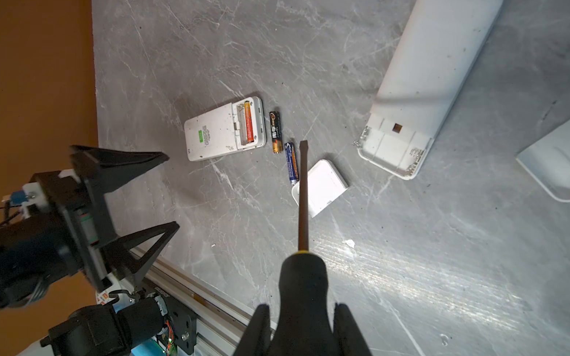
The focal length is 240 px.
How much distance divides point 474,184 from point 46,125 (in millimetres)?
762

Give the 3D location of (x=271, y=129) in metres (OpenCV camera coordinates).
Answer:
(-0.015, -0.053, 0.288)

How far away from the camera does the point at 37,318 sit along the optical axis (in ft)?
1.956

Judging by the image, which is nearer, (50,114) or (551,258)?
(551,258)

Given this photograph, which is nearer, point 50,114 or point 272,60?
point 272,60

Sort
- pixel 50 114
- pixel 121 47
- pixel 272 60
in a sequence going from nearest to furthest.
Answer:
pixel 272 60 → pixel 121 47 → pixel 50 114

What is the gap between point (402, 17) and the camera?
0.193 metres

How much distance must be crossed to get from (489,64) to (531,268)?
0.135 metres

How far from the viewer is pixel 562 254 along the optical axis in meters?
0.147

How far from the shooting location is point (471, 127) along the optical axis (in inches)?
6.73

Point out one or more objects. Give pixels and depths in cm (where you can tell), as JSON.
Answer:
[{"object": "small white plastic remote", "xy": [213, 135], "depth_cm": 32.5}, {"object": "black-and-yellow-handled screwdriver", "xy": [303, 207]}]

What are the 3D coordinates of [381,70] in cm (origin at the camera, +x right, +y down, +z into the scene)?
(8.4, -8.8, 20.7)

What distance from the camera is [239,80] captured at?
31.2cm

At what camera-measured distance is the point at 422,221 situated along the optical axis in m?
0.196

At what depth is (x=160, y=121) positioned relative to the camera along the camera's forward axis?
43.2 cm

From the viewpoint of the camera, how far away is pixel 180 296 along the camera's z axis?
444mm

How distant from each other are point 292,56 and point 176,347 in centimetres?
49.2

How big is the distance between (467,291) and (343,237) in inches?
4.19
